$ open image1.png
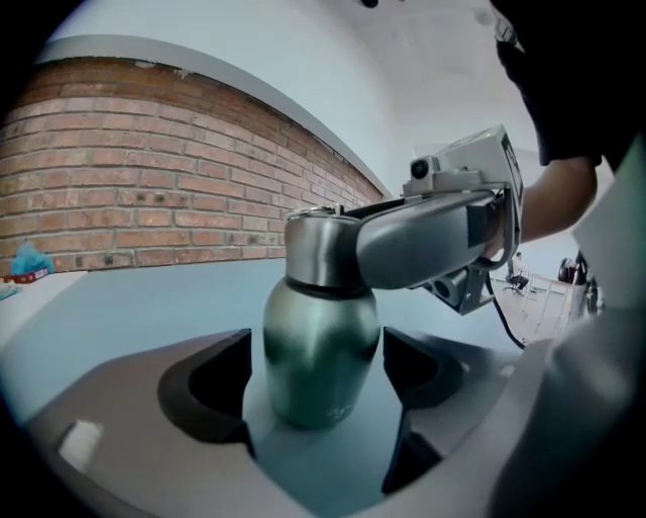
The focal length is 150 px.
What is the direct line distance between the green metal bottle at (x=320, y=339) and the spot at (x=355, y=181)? About 127.0 cm
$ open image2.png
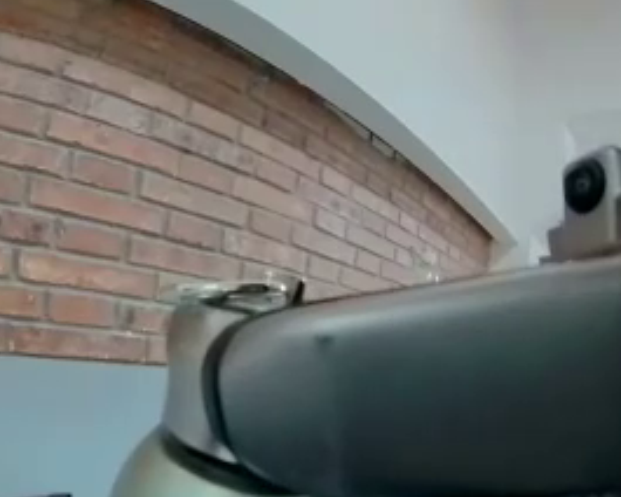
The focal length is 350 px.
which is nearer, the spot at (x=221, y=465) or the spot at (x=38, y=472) The spot at (x=221, y=465)
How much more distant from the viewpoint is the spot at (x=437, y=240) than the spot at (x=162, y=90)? About 69.2 cm
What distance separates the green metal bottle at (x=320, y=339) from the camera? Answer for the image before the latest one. About 7.5 cm
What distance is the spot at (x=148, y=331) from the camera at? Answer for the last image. About 56.9 cm
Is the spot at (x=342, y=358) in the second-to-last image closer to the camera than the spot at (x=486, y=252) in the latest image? Yes
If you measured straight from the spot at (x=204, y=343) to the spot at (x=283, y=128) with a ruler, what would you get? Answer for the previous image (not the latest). About 83.3 cm
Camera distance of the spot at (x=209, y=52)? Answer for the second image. About 69.3 cm
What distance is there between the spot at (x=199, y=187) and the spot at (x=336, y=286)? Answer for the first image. About 57.3 cm
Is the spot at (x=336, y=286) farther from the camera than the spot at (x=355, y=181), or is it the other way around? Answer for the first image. The spot at (x=355, y=181)
